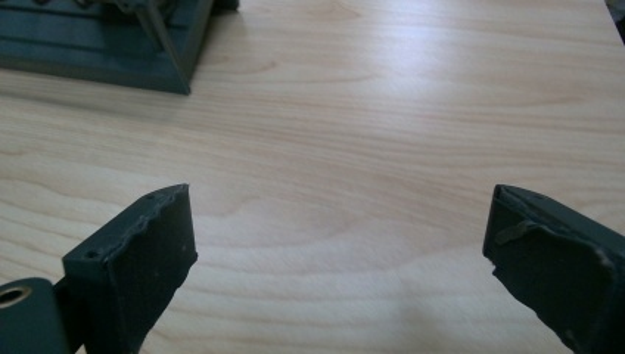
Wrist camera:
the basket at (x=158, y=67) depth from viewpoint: 187 mm
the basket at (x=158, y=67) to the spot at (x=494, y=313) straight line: 209 mm
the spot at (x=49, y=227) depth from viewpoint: 151 mm
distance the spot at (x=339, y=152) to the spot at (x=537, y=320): 109 mm
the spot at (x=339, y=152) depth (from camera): 167 mm
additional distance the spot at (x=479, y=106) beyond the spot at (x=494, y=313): 56 mm
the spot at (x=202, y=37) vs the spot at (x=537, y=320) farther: the spot at (x=202, y=37)
